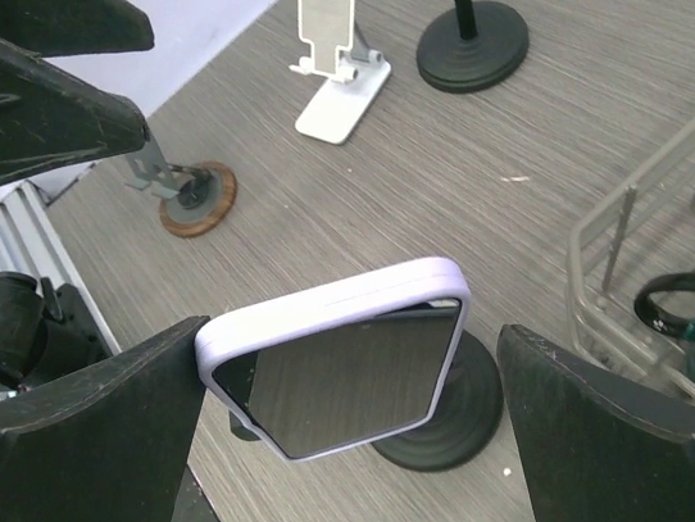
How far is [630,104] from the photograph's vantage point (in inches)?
16.77

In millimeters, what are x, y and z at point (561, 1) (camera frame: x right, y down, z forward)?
(214, -260, 499)

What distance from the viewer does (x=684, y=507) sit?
0.062 metres

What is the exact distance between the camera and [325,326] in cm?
12.8

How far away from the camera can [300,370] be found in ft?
0.465

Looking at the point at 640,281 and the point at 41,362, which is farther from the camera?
the point at 41,362

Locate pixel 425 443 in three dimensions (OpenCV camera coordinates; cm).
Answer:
(5.6, 13.1, 35.5)

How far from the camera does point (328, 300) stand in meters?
0.129

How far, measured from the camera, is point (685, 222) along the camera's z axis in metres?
0.368

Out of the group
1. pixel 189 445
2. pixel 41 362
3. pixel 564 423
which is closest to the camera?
pixel 564 423

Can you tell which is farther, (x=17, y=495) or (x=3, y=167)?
(x=3, y=167)

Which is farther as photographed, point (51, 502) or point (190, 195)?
point (190, 195)

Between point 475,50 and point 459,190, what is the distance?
14.8 centimetres

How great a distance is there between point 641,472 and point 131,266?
1.797 ft

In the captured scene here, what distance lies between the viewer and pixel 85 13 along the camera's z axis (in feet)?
0.705

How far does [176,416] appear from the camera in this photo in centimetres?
12.3

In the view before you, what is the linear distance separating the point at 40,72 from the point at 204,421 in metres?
0.346

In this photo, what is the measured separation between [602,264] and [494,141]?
150 millimetres

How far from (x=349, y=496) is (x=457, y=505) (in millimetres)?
79

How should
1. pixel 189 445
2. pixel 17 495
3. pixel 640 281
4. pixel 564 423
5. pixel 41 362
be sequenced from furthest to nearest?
pixel 41 362 → pixel 640 281 → pixel 189 445 → pixel 564 423 → pixel 17 495

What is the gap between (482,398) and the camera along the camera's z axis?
35.2 cm

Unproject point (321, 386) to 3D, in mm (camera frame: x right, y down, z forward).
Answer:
(-8, 39, 154)

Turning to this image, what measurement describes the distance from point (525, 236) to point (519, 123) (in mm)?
116
